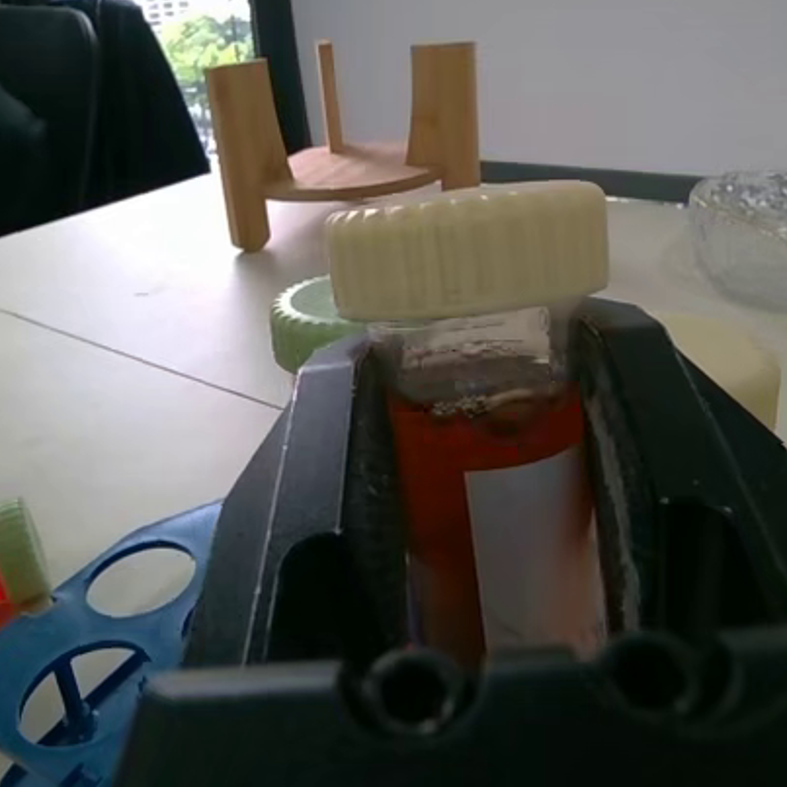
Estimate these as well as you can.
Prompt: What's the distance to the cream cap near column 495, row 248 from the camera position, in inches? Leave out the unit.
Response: 3.1

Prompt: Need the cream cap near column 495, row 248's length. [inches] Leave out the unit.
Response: 1.2

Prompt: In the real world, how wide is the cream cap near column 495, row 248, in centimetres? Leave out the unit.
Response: 1.3

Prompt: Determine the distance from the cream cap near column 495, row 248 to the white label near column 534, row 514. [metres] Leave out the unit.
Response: 0.031

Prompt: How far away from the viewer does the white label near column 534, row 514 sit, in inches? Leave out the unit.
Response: 3.4

